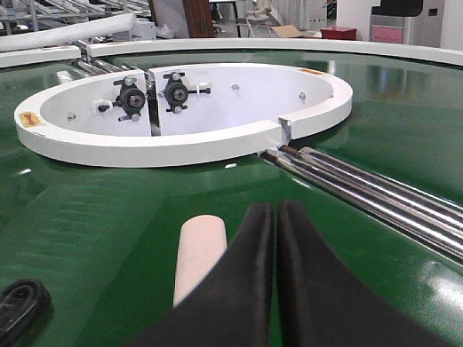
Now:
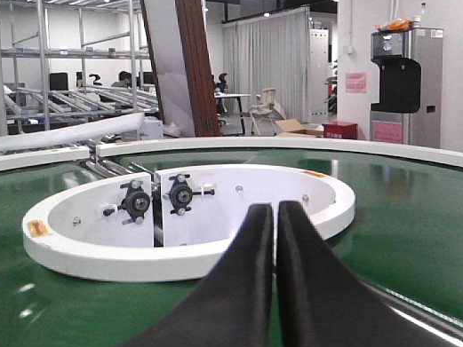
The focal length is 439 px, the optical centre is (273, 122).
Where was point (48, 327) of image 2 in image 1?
[48, 207]
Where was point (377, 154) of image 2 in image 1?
[376, 55]
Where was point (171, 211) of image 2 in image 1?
[168, 109]
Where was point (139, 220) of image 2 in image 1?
[136, 117]
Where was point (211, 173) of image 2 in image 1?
[207, 71]
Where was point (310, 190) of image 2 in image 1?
[307, 87]
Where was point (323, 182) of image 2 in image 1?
[320, 79]
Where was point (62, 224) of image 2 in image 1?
[56, 117]
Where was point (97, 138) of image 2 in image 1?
[88, 39]
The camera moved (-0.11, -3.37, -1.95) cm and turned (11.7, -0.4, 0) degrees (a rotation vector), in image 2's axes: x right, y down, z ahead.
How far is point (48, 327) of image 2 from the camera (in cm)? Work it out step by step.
Match in image 1: (48, 207)
Lens distortion: small
Corrected for the turn = (48, 207) rotated by (-11.7, 0.4, 0) degrees = (38, 305)
Disparity in y = 305 − 327 = -22 px
Pixels from centre = 305 − 122 = 183 px
Depth = (focal length × move down − pixels from centre × move ahead) ÷ disparity = (439 × (-3.37) − 183 × (-1.95)) ÷ (-22) = (-1479.43 − (-356.85)) ÷ (-22) = -1122.58 ÷ (-22) = 51.0 cm
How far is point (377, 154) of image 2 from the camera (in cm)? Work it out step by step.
Match in image 1: (376, 55)
Lens distortion: small
Corrected for the turn = (376, 55) rotated by (-11.7, 0.4, 0) degrees = (378, 145)
Disparity in y = 145 − 154 = -9 px, too small to triangulate
Depth by eye ≈ 153.8 cm
